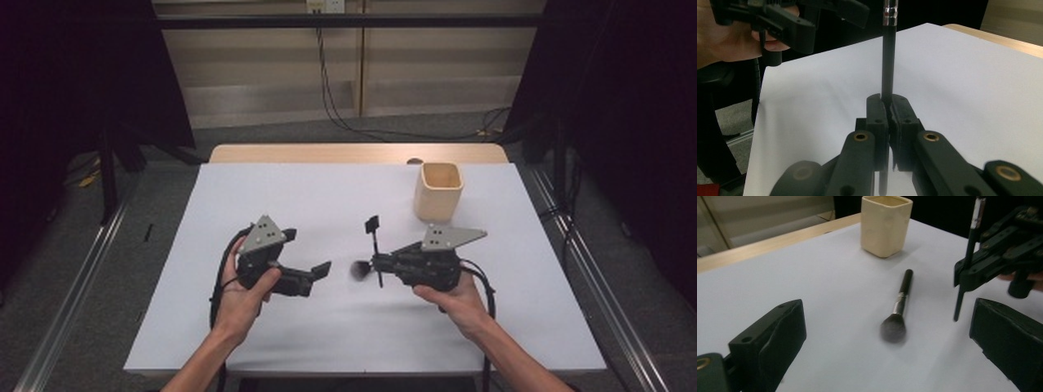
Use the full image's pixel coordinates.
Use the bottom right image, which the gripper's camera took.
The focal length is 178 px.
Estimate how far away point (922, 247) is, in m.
0.44
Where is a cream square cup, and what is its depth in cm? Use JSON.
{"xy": [885, 224], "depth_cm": 32.9}
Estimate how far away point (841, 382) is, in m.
0.19
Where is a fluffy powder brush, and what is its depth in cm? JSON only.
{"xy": [900, 305], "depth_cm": 26.1}
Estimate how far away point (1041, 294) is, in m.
0.34
